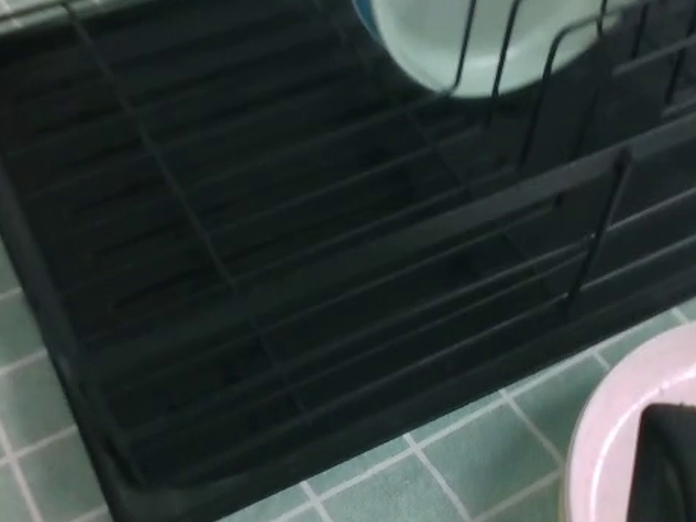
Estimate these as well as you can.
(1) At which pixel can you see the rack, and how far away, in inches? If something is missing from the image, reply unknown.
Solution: (266, 254), 18 inches
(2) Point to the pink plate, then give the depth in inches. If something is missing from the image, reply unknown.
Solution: (689, 361), 16 inches
